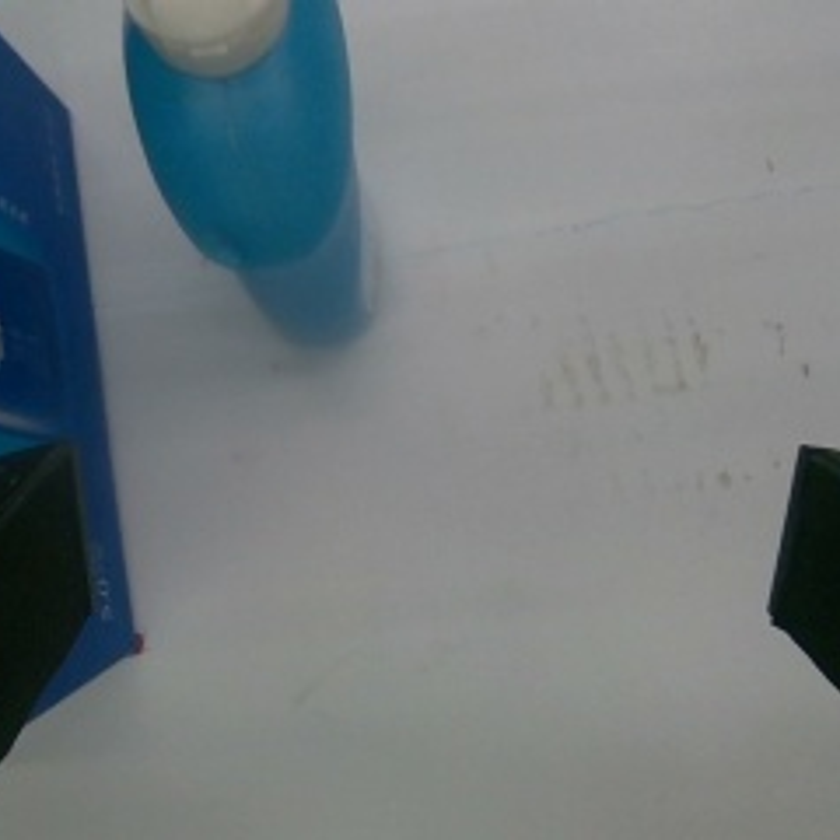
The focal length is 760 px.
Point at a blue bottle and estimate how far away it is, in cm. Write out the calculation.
Pixel: (267, 166)
Edges: (154, 178), (350, 163)
Size in the image = sqrt((350 - 154)^2 + (178 - 163)^2) = 197 px
True size: about 4.9 cm
Distance from the camera = focal length * true size / size in the image = 760 * 4.9 / 197 = 18.9 cm
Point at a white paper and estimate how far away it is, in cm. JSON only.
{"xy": [593, 264], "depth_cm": 33.6}
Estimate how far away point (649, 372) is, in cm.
33.2
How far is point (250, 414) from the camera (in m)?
0.341
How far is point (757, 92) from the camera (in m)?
0.334
